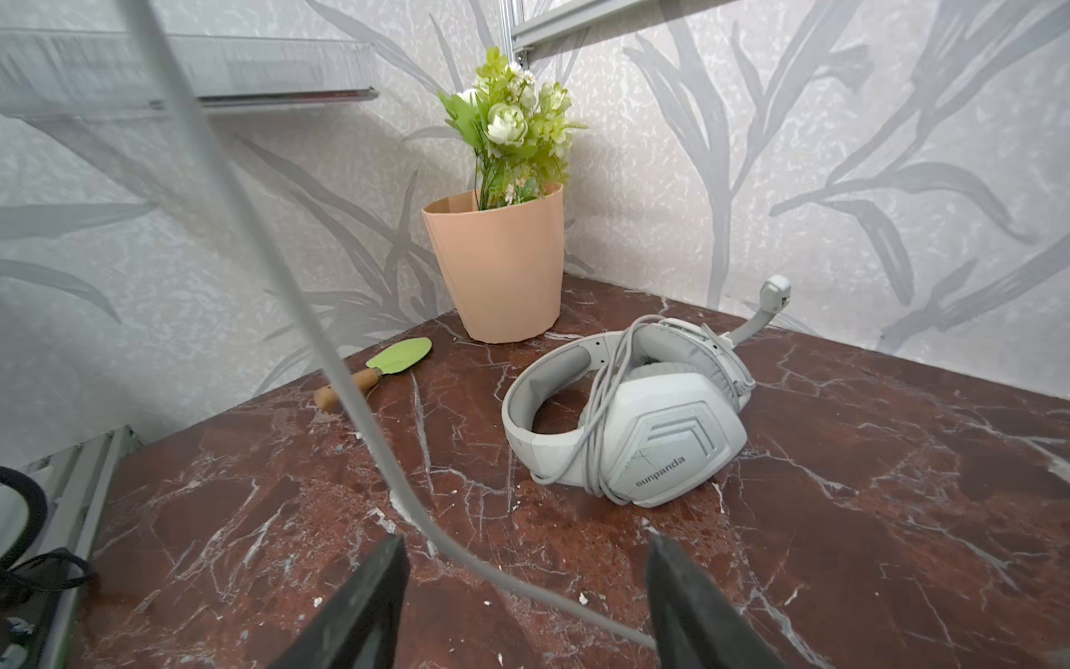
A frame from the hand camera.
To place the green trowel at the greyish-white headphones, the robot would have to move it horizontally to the right in the image.
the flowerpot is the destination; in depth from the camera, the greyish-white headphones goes farther
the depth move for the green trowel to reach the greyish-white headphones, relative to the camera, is closer
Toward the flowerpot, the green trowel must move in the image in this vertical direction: up.
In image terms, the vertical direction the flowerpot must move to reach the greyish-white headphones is down.
